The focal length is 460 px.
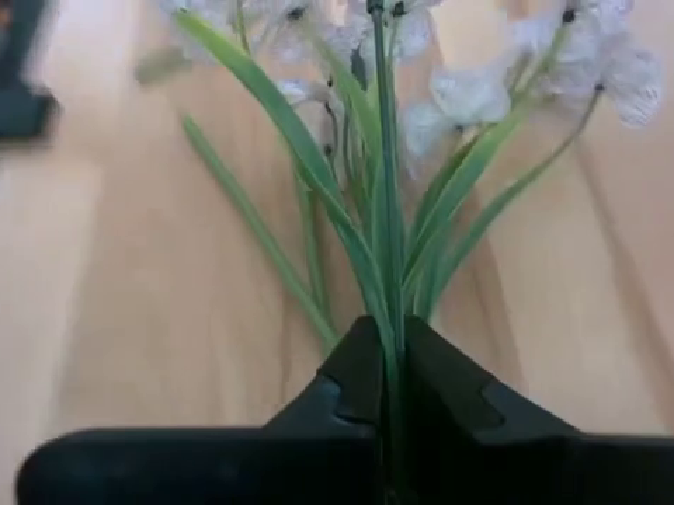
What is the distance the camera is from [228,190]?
16.7 cm

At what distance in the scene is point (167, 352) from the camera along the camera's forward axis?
0.456ft

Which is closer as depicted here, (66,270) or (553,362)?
(553,362)

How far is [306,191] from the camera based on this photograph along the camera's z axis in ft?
0.54

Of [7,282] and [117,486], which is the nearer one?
[117,486]

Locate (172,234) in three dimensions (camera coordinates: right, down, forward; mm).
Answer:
(-57, -6, 159)

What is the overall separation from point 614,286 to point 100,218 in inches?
6.96

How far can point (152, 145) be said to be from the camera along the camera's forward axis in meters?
0.18

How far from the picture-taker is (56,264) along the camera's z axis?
15.5 centimetres

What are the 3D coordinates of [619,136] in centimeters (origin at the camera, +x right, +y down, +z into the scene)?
(11.2, -4.6, 17.4)

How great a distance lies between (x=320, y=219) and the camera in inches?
6.28

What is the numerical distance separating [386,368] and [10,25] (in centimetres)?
24.5

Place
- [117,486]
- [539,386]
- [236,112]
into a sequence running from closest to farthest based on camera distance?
[117,486], [539,386], [236,112]

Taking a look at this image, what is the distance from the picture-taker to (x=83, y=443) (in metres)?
0.04

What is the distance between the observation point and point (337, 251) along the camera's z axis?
15.3 centimetres

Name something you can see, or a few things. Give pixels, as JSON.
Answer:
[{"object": "blossoms", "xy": [464, 84]}]

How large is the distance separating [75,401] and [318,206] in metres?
0.10
